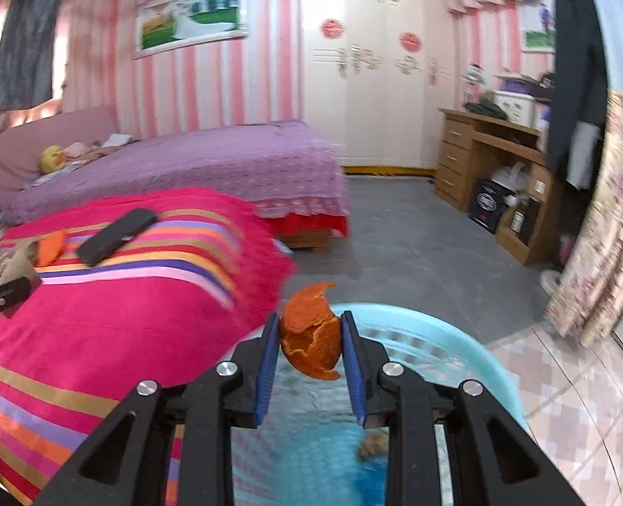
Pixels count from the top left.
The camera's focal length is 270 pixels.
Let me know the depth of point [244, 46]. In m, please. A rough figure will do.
about 2.16 m

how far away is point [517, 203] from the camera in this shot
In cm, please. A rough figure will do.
about 126 cm

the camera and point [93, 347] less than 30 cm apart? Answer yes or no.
yes

